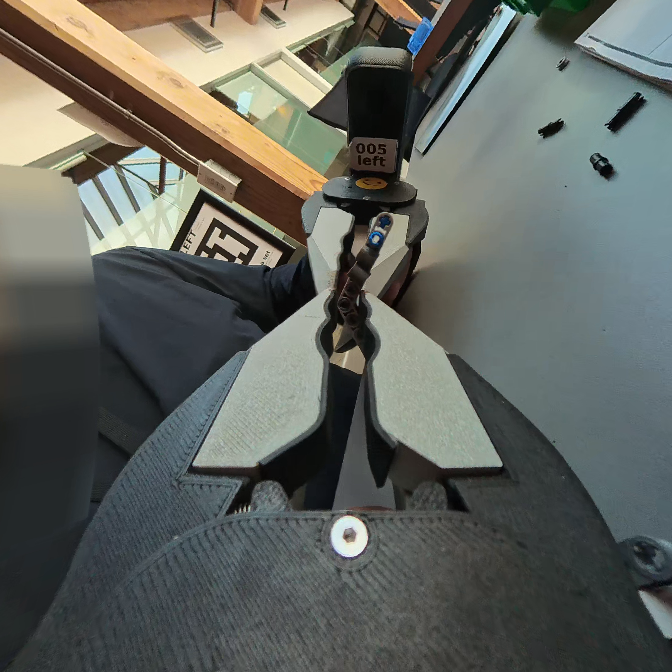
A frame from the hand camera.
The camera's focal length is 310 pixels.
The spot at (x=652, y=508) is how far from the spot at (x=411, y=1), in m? Straight line: 6.490 metres.
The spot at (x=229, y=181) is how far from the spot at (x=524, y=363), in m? Straight line: 0.986 metres.
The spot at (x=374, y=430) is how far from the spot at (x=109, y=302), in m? Straight line: 0.366 metres.
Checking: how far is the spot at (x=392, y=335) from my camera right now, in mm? It's roughly 103 millimetres from the lens.
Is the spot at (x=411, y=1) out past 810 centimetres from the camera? no
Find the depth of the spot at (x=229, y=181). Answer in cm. Roughly 90.6 centimetres from the viewpoint.
